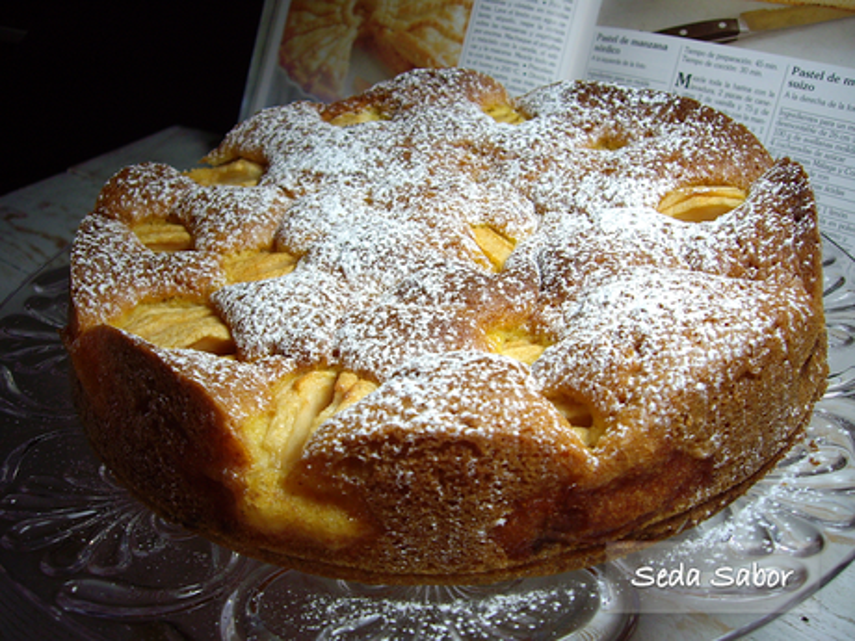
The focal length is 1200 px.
Q: Please tell me the depth of the round cake at pixel 448,326 as seen from the camera. Reply in plain English.
A: Around 375 mm.
Q: Which is nearer in depth, the spot at pixel 805,129 or the spot at pixel 787,532? Reply in plain English.
A: the spot at pixel 787,532
Q: What's the z-distance of the spot at pixel 842,93 from the camera? Reply in plain English.
A: Its depth is about 536 mm.
Q: depth from camera for the spot at pixel 798,108
Reply in plain English.
A: Around 548 mm.
Q: What distance is there between the spot at pixel 787,532 and the round cake at pixel 448,326? Reply in plain English.
A: I'd say 123 mm.
Q: What's the length of the vector from the spot at pixel 798,108 to the spot at pixel 805,129? Reply in plain English.
A: Estimated: 10 mm.
